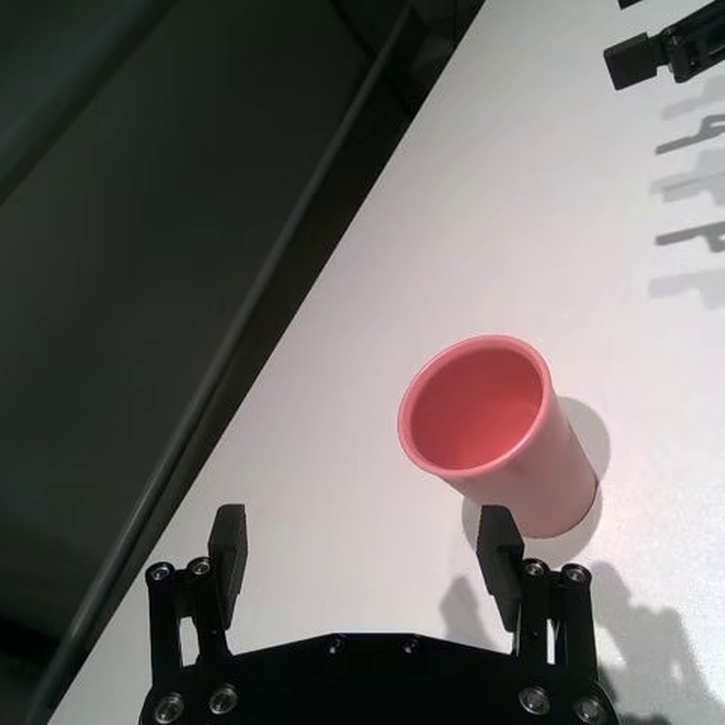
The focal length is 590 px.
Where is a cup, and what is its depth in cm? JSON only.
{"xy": [482, 422], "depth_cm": 28.2}
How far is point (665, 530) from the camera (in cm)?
24.6
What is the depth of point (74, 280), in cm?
84.9
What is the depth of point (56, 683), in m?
0.623
